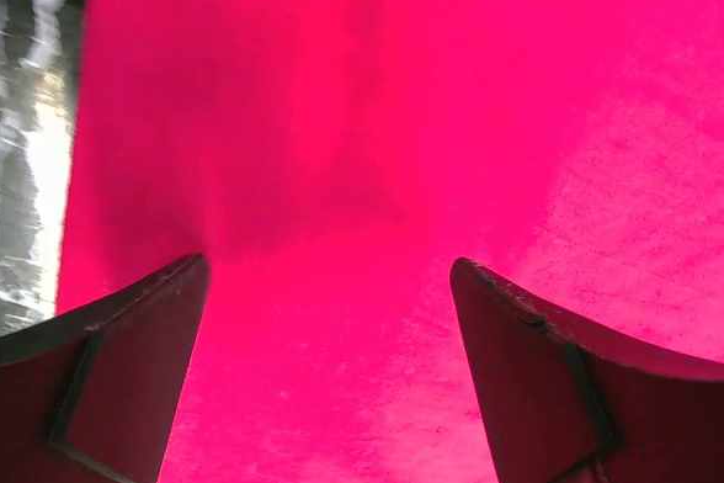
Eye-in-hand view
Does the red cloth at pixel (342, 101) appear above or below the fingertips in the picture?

The red cloth at pixel (342, 101) appears above the fingertips in the picture.

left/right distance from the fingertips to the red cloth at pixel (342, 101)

It comes to 0.2 inches to the right.

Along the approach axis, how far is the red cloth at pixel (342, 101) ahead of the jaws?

Around 1.4 inches to go.

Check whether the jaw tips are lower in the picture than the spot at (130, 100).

Yes.

